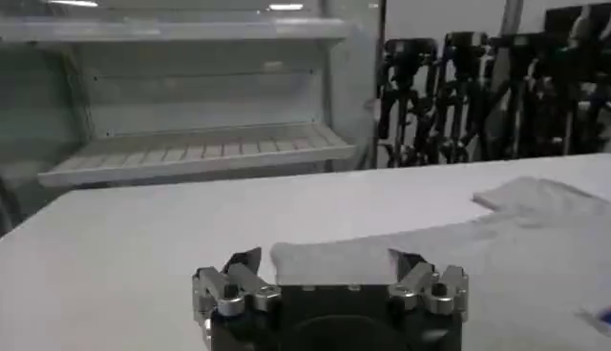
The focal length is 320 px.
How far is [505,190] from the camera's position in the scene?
1.810 feet

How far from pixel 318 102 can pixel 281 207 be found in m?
0.919

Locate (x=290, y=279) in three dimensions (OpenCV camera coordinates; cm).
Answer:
(-1.7, 11.0, 34.4)

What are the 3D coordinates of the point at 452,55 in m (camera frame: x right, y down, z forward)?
(0.574, -0.486, 1.228)

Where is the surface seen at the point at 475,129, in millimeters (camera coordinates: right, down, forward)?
(757, -225, 1400)

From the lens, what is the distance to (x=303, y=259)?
37.6cm

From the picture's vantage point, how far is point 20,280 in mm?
346

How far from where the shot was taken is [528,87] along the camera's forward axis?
130.8cm

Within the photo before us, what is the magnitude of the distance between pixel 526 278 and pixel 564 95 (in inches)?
54.12

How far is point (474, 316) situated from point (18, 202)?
1019mm

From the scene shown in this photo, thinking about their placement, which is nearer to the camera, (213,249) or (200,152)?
(213,249)

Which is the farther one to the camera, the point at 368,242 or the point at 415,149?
the point at 415,149

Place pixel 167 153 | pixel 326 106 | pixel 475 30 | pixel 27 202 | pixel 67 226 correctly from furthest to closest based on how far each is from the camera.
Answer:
pixel 475 30
pixel 326 106
pixel 167 153
pixel 27 202
pixel 67 226

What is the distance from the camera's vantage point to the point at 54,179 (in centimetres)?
84.0

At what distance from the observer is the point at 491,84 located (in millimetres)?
1436

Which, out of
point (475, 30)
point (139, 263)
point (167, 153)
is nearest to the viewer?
point (139, 263)

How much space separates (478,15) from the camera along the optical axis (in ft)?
5.274

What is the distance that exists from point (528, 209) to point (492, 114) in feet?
3.696

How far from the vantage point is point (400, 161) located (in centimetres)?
117.5

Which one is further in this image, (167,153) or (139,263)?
(167,153)

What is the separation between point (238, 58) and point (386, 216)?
38.72 inches

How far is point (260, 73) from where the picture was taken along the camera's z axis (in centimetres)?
125.0

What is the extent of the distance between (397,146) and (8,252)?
3.541ft
